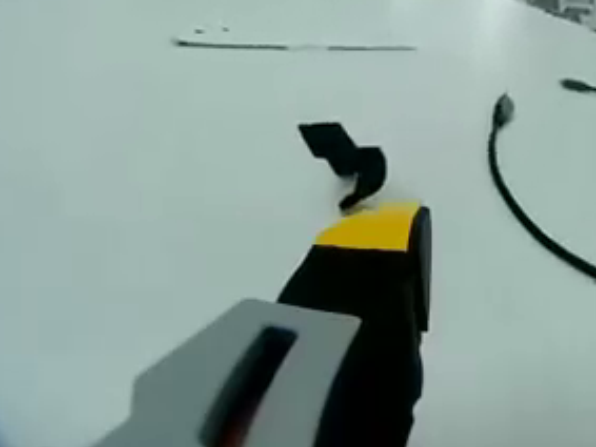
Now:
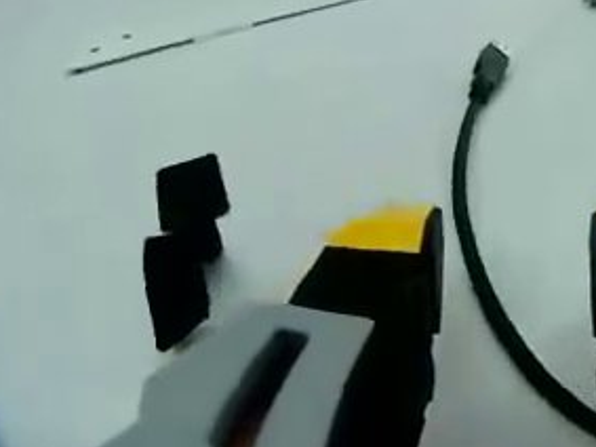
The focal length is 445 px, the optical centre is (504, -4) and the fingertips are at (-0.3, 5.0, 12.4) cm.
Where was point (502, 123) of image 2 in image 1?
[511, 142]
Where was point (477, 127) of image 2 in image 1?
[496, 143]
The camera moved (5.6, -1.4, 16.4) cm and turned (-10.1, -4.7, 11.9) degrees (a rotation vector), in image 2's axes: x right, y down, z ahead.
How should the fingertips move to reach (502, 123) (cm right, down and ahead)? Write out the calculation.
In image 1: (511, 142)
Lens distortion: small
Without the rotation = (511, 142) rotated by (10.1, 4.7, -11.9) degrees = (568, 52)
Shift in y = 52 - 123 = -71 px
Pixels from centre = 52 - (-4) = 56 px
Depth = (focal length * move down - pixels from centre * move ahead) / shift = (445 * (-1.4) - 56 * 16.4) / (-71) = (-623 - 918.4) / (-71) = -1541.4 / (-71) = 21.7 cm
Right of the camera ≈ -0.1 cm
Down from the camera ≈ 6.4 cm
From the fingertips = (right, down, depth) - fingertips = (-0.1, 6.4, 21.7) - (-0.3, 5.0, 12.4) = (0.2, 1.4, 9.3) cm
Would closing now pinch that exact spot? no
